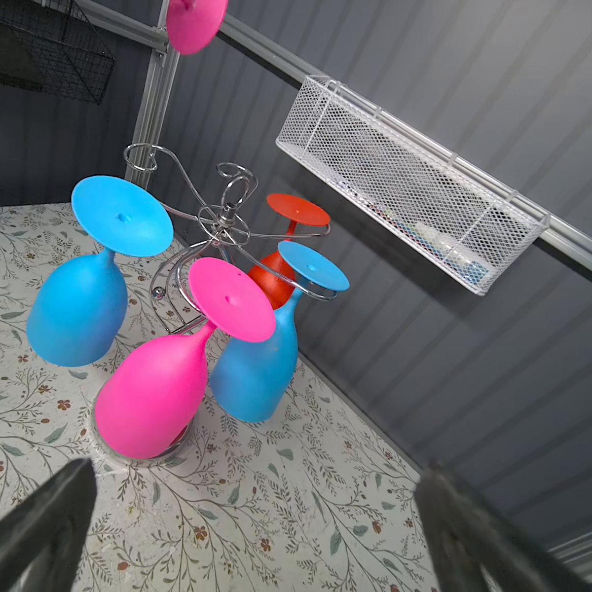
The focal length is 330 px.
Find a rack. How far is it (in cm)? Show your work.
Pixel: (467, 229)
Opposite edges: (291, 108), (515, 257)
Apparent span = sqrt((515 - 291)^2 + (257 - 108)^2) = 269 px
Real span: about 38.0 cm
Depth = focal length * real span / apparent span = 330 * 38.0 / 269 = 46.6 cm
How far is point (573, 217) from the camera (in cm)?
46.8
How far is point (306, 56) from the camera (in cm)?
62.4
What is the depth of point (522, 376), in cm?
54.9
